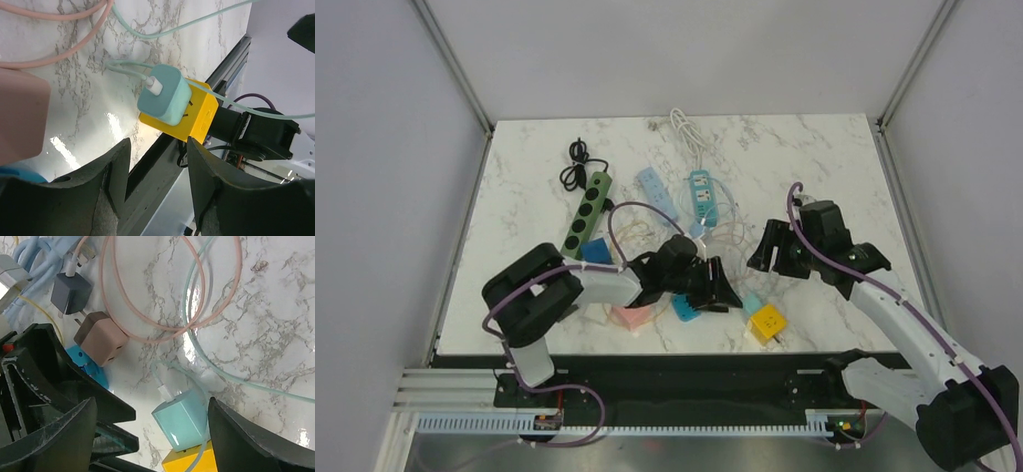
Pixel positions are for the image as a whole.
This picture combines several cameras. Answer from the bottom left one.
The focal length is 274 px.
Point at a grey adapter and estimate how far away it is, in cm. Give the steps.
Position in the image: (70, 289)
Edge pixels: (67, 314), (76, 272)
Span in the image = √((76 − 67)² + (314 − 272)²) = 43 px
True span ≈ 4.6 cm
Depth = focal length × true span / span in the image = 274 × 4.6 / 43 = 29.3 cm
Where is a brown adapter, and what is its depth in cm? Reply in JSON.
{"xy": [104, 339], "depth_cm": 27.5}
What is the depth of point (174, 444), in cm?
24.2
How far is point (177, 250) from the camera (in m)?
0.245
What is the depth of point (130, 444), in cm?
22.4
